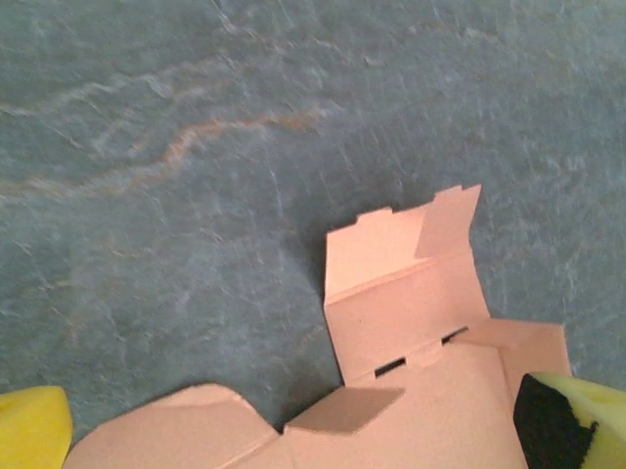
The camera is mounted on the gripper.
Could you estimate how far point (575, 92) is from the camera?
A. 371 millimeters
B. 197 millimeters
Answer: A. 371 millimeters
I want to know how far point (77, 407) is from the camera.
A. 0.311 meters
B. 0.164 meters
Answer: B. 0.164 meters
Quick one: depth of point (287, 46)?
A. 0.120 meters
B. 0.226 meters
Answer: B. 0.226 meters
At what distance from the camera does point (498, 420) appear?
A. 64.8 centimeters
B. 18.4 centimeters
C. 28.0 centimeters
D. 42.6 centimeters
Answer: C. 28.0 centimeters
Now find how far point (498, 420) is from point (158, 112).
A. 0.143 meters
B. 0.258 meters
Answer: B. 0.258 meters
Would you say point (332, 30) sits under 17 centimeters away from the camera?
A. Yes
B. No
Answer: B. No
